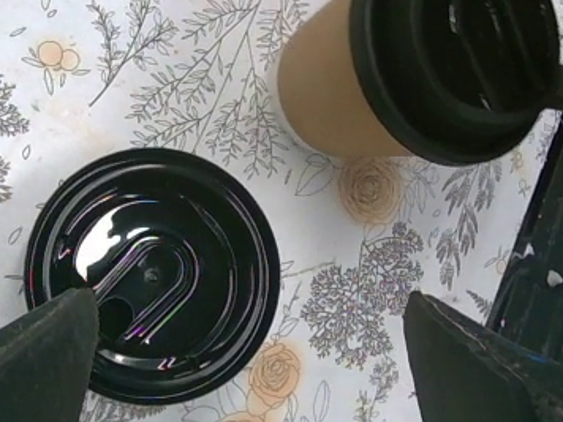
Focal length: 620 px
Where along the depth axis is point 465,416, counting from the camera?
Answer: 11 centimeters.
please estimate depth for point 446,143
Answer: 22 centimeters.
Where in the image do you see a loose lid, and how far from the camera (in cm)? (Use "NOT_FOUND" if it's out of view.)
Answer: 151,274, 23 centimeters
